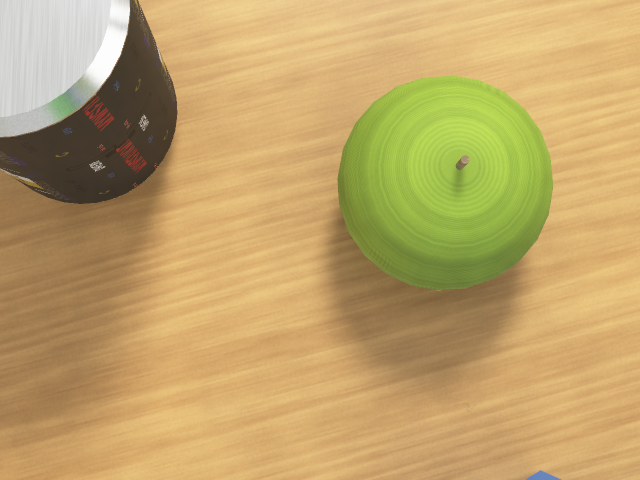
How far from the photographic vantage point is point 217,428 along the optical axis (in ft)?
1.217

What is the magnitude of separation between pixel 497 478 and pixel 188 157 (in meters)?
0.157

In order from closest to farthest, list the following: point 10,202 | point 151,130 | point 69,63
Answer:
point 69,63 < point 151,130 < point 10,202

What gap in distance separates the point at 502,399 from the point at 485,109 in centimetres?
10.9

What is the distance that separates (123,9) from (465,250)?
0.126 m

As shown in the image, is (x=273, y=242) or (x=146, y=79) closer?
(x=146, y=79)

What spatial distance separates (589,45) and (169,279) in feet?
0.574

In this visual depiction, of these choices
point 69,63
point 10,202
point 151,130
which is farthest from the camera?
point 10,202

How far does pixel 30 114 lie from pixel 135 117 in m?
0.053

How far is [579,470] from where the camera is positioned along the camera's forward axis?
37.3 centimetres

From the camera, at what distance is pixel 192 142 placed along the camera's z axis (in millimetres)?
382

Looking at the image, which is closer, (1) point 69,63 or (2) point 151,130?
(1) point 69,63

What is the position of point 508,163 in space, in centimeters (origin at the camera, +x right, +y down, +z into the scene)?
(5.7, -2.3, 32.1)

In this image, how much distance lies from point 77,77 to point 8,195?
13.2cm

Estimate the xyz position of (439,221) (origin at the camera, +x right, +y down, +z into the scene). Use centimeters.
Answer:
(3.6, -0.6, 31.9)

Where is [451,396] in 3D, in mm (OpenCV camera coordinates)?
(46, 55, 375)

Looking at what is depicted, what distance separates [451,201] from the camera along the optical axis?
31.8 cm

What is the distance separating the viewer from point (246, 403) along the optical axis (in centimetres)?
37.2

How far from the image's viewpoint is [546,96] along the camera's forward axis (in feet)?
1.271

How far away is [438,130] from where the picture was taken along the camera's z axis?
320 millimetres

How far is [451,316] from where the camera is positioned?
0.378 m

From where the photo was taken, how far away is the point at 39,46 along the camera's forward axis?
0.852ft
